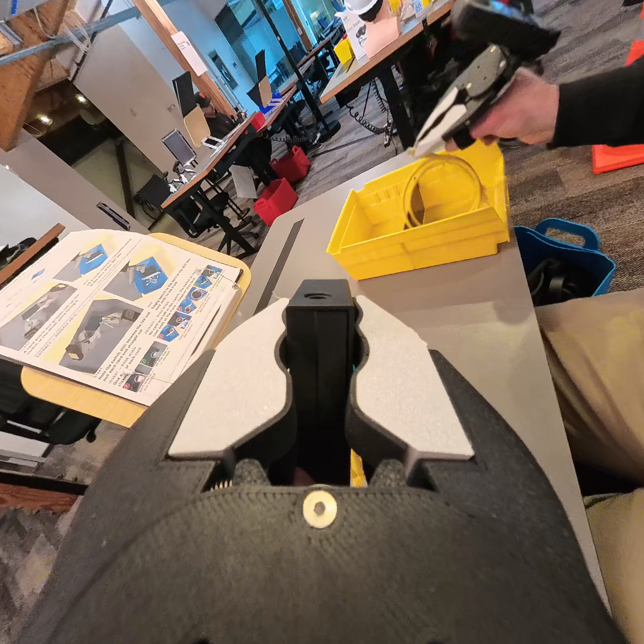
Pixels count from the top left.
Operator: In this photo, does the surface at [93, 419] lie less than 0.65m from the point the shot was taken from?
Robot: Nope
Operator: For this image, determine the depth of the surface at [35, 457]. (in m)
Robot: 2.78
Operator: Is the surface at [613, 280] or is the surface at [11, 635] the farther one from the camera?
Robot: surface at [11, 635]
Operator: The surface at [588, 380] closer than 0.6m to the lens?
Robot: Yep
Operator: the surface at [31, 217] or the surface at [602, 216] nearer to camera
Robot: surface at [602, 216]
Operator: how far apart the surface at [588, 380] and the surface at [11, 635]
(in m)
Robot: 3.08
